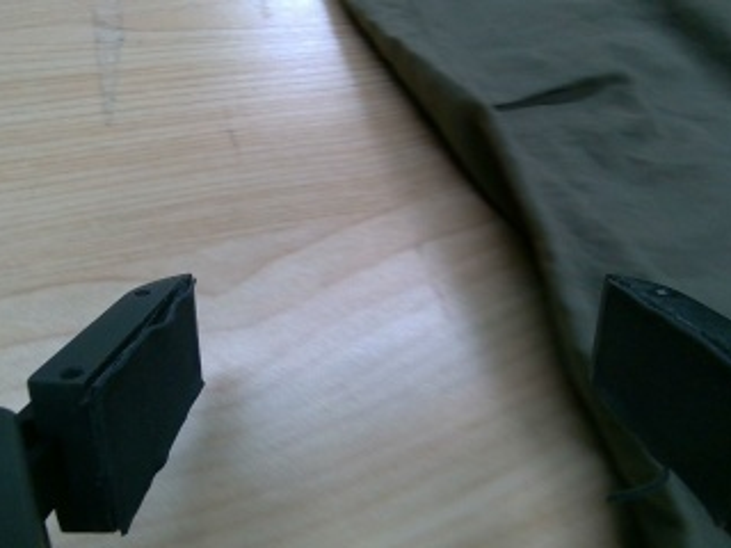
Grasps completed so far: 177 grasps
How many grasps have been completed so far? 177 grasps
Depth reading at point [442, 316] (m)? 0.136
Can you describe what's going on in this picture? A dark grey-green piece of fabric lies along the right side of a light wooden surface with visible grain. Two black gripper fingers reach in from the lower left and right edges, and the view is a bit blurry.
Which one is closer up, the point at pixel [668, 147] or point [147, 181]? point [147, 181]
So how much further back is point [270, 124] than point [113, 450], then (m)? 0.094
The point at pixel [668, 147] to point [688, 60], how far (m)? 0.051
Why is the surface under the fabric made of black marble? It isn't; it looks like light wood.
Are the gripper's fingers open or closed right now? Open
